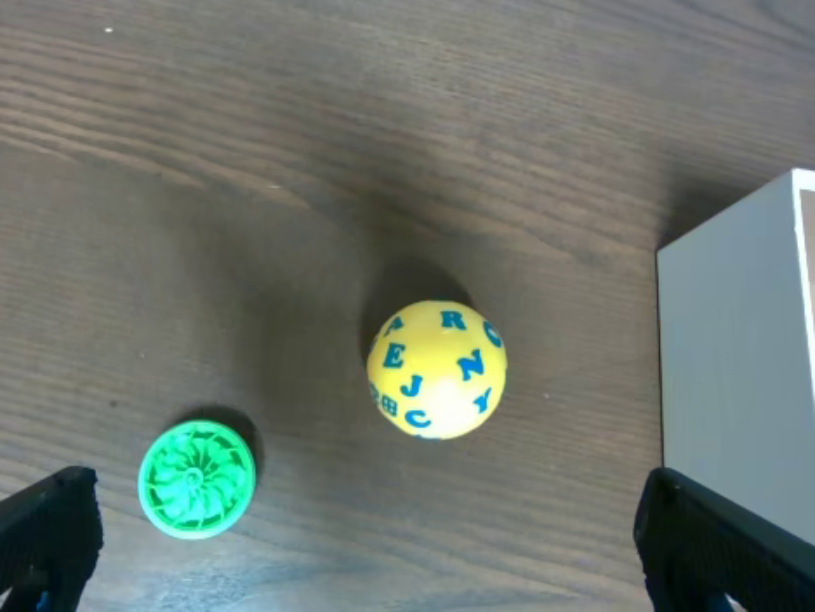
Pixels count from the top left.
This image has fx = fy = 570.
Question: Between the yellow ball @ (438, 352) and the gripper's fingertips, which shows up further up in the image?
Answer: the yellow ball @ (438, 352)

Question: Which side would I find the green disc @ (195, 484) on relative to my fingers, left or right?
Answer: left

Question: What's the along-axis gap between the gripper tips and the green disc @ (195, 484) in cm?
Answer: 12.0 cm

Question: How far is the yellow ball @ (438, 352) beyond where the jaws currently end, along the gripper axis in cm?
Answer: 13.8 cm

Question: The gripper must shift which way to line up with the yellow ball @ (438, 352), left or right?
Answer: right

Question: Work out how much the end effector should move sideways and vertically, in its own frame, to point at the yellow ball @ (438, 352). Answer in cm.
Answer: 3.4 cm to the right; 5.5 cm down

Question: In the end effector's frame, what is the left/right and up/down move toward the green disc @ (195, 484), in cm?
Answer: 7.3 cm to the left; 11.3 cm down

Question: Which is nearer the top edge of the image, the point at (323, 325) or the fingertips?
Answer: the point at (323, 325)

